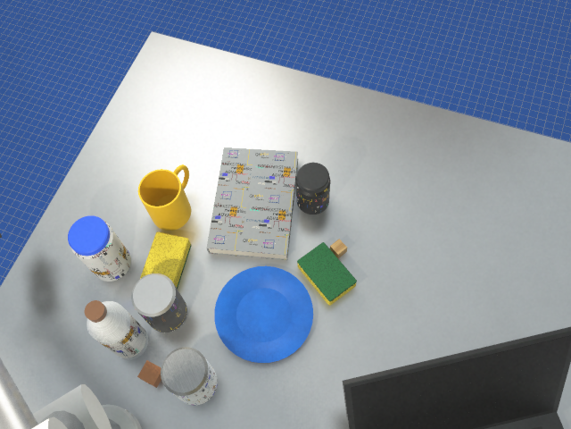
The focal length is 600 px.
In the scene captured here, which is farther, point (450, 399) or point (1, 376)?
point (450, 399)

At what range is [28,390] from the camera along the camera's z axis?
3.318 feet

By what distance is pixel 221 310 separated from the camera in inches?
41.23

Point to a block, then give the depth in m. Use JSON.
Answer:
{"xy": [338, 248], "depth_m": 1.079}

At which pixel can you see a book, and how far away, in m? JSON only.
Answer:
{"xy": [253, 204], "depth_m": 1.119}

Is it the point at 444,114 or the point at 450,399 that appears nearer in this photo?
the point at 450,399

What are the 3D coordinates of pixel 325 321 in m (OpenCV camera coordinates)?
(0.069, 0.186, 1.046)

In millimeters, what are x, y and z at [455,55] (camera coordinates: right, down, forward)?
(637, -596, 2287)

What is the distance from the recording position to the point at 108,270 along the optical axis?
1.040 m

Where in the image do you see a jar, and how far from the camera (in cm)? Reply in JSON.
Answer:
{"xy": [312, 188], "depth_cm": 104.5}

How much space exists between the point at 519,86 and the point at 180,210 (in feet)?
5.250

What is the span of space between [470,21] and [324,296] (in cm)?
171.2

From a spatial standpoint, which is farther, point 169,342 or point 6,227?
point 6,227

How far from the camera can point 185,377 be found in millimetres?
904

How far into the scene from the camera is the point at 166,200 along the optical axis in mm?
1155

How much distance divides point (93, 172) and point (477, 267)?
2.496ft

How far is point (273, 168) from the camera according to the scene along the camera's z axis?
3.773 feet

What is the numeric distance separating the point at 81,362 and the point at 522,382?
28.12 inches

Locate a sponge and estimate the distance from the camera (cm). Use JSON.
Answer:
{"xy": [168, 256], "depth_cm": 107.4}

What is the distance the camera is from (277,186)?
1.133 metres

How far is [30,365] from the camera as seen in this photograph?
1.029m
